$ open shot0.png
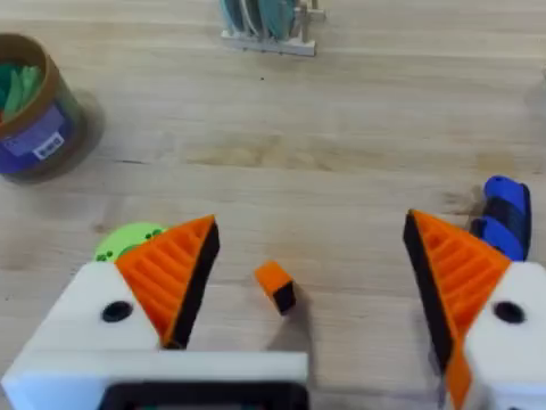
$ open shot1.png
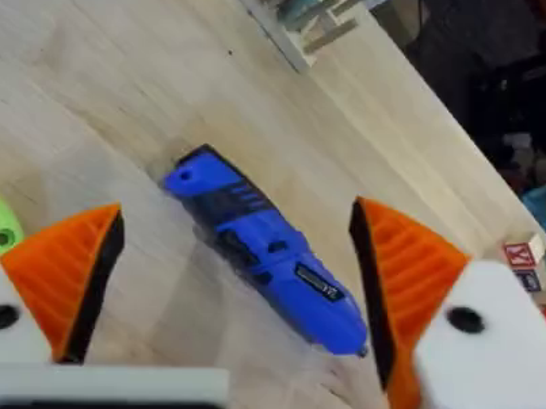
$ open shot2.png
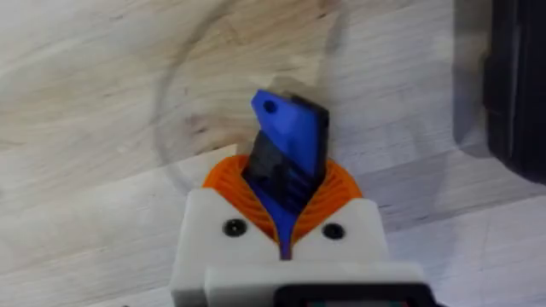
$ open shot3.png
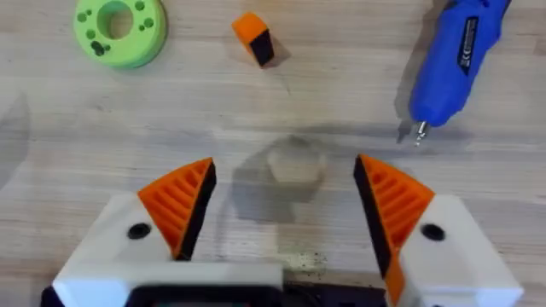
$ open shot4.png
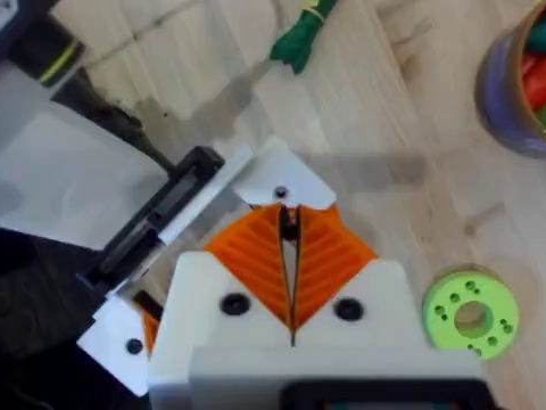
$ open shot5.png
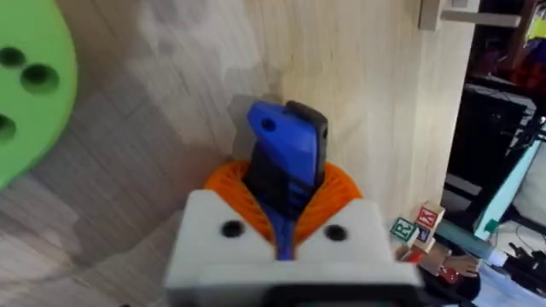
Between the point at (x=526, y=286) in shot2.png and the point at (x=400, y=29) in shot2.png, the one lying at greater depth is the point at (x=526, y=286) in shot2.png.
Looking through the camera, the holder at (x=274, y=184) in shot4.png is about 24 cm away.
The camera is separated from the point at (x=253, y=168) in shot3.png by 33 cm.
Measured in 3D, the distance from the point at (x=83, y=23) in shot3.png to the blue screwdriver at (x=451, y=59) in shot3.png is 35 cm.
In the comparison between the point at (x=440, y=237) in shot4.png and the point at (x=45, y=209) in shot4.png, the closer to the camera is the point at (x=45, y=209) in shot4.png.
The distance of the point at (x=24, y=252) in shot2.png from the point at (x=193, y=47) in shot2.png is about 21 cm.
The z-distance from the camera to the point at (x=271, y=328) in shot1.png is 39 cm.
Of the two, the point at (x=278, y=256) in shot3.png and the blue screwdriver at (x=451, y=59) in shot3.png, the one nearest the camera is the blue screwdriver at (x=451, y=59) in shot3.png.
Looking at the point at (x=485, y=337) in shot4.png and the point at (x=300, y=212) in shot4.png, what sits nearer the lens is the point at (x=300, y=212) in shot4.png.
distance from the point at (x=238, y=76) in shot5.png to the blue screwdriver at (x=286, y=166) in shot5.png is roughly 5 cm
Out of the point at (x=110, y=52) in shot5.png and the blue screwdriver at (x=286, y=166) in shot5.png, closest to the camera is the point at (x=110, y=52) in shot5.png.
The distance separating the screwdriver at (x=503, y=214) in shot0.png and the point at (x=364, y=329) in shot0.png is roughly 17 cm.
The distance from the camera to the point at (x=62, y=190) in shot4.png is 18 cm.
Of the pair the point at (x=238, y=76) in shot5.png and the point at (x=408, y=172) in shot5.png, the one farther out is the point at (x=408, y=172) in shot5.png.
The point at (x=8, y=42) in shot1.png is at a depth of 28 cm.
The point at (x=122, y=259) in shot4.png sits 24 cm from the camera.
